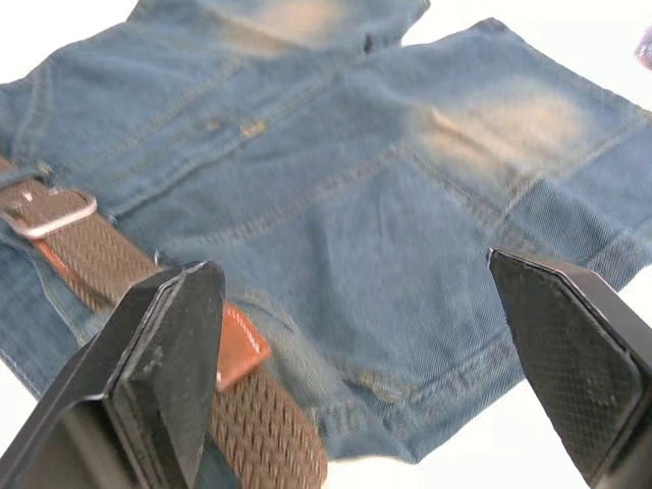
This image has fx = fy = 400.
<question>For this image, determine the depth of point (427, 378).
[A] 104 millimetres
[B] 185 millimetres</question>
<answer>B</answer>
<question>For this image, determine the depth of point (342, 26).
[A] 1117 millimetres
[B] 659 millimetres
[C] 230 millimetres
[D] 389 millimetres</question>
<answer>D</answer>
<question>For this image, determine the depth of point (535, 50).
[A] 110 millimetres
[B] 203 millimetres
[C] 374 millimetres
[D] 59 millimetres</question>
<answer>C</answer>
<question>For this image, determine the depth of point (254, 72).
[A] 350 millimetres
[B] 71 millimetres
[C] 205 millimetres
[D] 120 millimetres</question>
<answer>A</answer>
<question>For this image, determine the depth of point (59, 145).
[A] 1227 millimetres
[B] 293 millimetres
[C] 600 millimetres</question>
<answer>B</answer>
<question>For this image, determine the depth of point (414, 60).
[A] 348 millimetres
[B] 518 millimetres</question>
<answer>A</answer>
